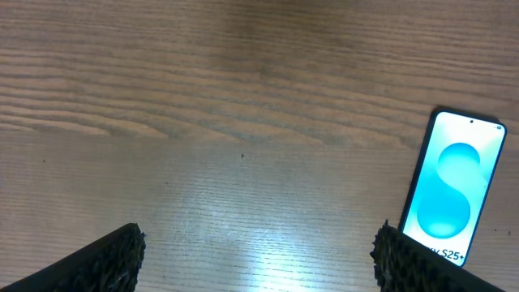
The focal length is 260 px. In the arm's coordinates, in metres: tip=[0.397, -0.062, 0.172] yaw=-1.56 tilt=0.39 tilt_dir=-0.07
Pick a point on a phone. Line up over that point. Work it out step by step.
Phone: pixel (464, 140)
Where the gripper would land: (254, 167)
Offset right in the picture ≈ 0.212 m
Offset up in the picture ≈ 0.030 m
Picture right, in the arm's axes = (cos(yaw), sin(yaw)) = (cos(-1.56), sin(-1.56)) = (0.011, -1.000)
Picture up, in the arm's axes = (-sin(yaw), cos(yaw)) = (1.000, 0.011)
Move = offset right × picture right + offset up × picture up = 0.212 × (0.011, -1.000) + 0.030 × (1.000, 0.011) = (0.032, -0.212) m
New position = tip + move = (0.397, -0.062) + (0.032, -0.212) = (0.429, -0.274) m
Length of the move = √(0.032² + (-0.212)²) = 0.214 m
Lined up to begin with (within 0.02 m)? 0.214 ≥ 0.02, so no
